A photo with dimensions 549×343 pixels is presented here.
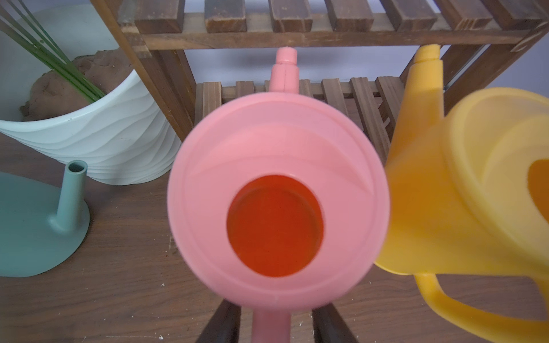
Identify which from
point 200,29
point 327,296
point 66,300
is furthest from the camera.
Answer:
point 66,300

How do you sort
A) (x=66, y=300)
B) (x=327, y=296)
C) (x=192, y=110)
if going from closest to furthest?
(x=327, y=296) < (x=192, y=110) < (x=66, y=300)

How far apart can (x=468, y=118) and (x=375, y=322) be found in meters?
0.338

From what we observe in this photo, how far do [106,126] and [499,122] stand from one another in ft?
1.128

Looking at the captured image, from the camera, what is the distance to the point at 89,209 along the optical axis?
0.323 metres

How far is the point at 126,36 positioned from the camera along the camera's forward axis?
116mm

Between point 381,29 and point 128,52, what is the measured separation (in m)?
0.164

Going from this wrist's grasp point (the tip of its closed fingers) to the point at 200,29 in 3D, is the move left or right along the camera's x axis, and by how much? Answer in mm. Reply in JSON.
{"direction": "left", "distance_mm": 45}

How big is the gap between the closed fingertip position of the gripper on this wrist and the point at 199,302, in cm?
25.7

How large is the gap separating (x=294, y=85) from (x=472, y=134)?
87 millimetres

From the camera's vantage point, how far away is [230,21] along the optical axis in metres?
0.111

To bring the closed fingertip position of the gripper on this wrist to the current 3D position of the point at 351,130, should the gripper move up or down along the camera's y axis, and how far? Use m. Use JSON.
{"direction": "up", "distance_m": 0.072}

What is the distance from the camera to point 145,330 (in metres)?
0.270

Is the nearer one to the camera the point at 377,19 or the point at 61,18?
the point at 377,19

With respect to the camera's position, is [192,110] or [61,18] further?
[61,18]

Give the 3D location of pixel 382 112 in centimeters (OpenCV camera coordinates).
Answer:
(14.7, -9.2, 26.2)

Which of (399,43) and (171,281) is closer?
(399,43)

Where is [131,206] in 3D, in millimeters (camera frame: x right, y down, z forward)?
(-248, 35, 334)

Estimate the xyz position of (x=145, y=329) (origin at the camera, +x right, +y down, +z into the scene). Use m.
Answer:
(-0.182, 0.191, 0.270)

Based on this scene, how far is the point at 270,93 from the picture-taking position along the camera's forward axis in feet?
0.267

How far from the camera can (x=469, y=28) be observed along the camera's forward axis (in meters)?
0.130

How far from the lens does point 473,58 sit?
0.175 metres

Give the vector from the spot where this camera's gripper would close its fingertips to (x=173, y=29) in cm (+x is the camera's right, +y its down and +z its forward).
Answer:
(-6.0, -13.6, 1.9)

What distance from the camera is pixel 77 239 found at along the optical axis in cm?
30.1

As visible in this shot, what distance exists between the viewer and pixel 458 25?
0.418 ft

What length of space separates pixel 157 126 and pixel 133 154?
5.4 cm

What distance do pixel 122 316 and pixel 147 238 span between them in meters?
0.102
